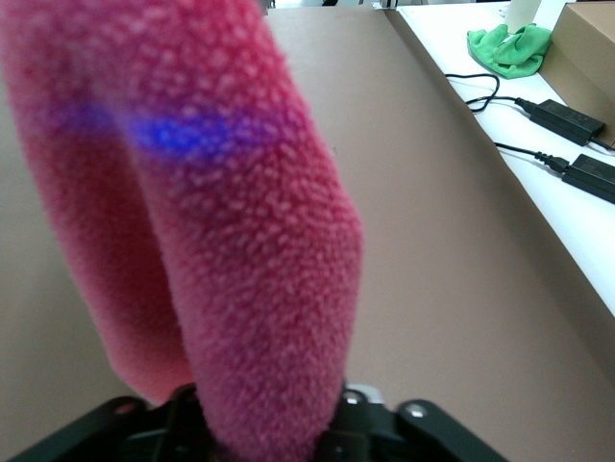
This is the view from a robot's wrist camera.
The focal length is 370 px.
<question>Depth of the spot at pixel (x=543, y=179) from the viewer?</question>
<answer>57.0 cm</answer>
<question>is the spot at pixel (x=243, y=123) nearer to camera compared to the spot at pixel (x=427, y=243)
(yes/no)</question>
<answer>yes</answer>
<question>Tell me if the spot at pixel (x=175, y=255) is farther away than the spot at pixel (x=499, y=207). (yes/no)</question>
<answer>no</answer>
